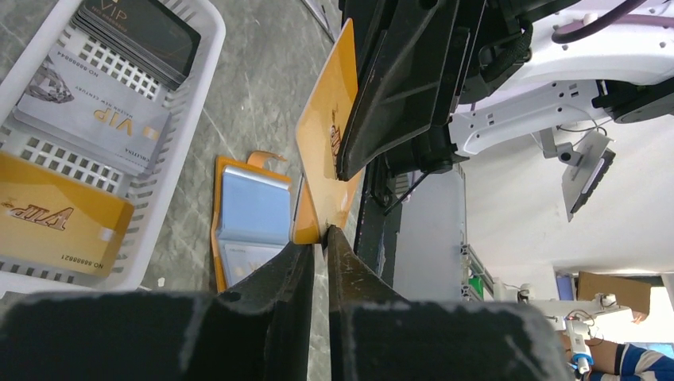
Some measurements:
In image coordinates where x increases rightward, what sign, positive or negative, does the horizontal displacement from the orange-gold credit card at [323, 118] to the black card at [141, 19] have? Negative.
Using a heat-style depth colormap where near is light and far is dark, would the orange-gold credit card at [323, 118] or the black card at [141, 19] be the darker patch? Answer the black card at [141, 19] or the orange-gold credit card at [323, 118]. The black card.
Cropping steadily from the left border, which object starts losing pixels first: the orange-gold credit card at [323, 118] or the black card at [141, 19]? The black card.
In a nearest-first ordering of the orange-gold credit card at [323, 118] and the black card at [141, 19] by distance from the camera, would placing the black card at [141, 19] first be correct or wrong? Wrong.
